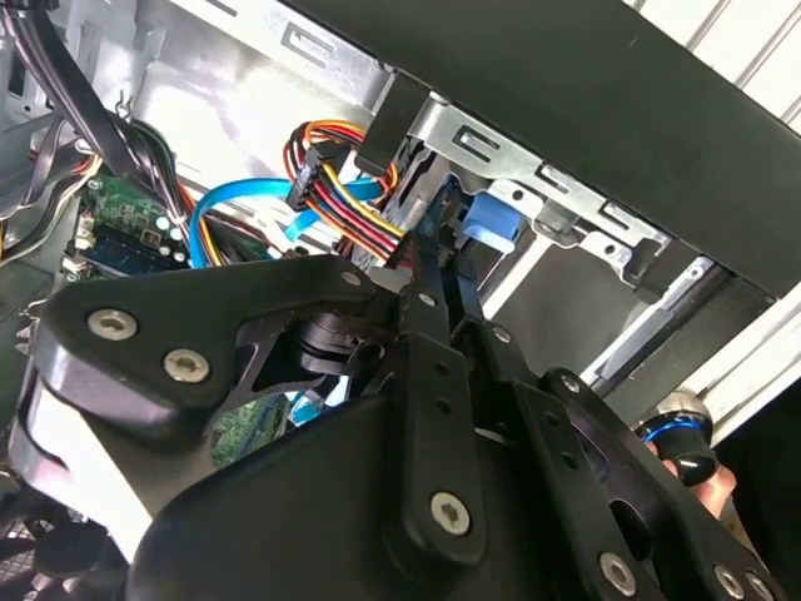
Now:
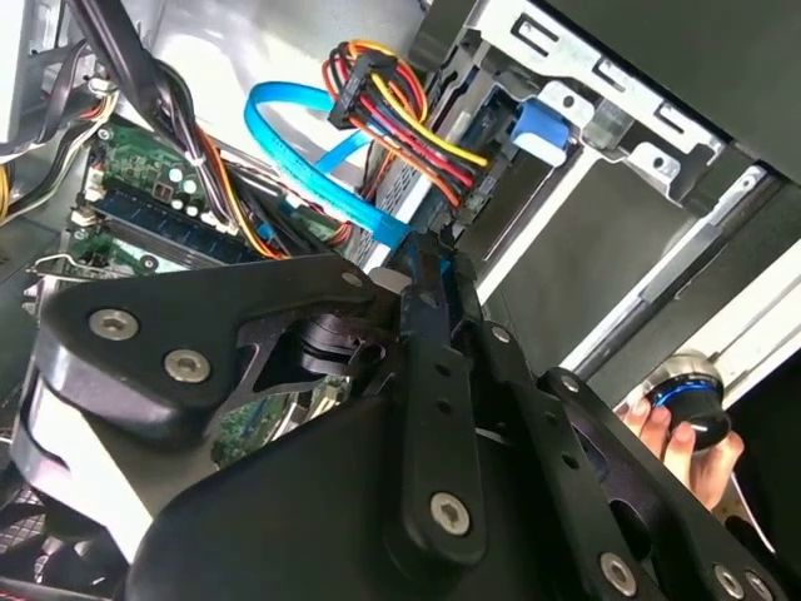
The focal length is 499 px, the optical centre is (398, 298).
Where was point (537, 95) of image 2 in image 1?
[487, 189]
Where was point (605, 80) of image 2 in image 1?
[548, 183]
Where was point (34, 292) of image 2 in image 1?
[27, 333]
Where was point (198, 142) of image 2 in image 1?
[179, 201]
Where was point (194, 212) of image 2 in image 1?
[181, 257]
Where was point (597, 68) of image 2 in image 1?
[540, 171]
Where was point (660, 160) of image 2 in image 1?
[611, 248]
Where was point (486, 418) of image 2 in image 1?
on the gripper
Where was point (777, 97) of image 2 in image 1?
[715, 200]
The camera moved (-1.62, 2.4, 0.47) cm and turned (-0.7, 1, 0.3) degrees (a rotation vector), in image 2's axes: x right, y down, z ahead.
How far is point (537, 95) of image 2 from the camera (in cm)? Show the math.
In image 1: (487, 189)
Lens distortion: small
Without the rotation = (487, 189) rotated by (0.7, -1, -0.3) degrees = (478, 182)
Disparity in y = 182 - 95 = 87 px
Pixels from centre = 182 - 298 = -116 px
Depth = (focal length · move down - pixels from centre · move ahead) / disparity = (499 · 2.4 - (-116) · 0.47) / 87 = (1197.6 - (-54.52)) / 87 = 1252.12 / 87 = 14.4 cm
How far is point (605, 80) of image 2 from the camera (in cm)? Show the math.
In image 1: (548, 183)
Lens distortion: small
Without the rotation = (548, 183) rotated by (0.7, -1, -0.3) degrees = (538, 176)
Disparity in y = 176 - 80 = 96 px
Pixels from centre = 176 - 298 = -122 px
Depth = (focal length · move down - pixels from centre · move ahead) / disparity = (499 · 2.4 - (-122) · 0.47) / 96 = (1197.6 - (-57.34)) / 96 = 1254.94 / 96 = 13.1 cm
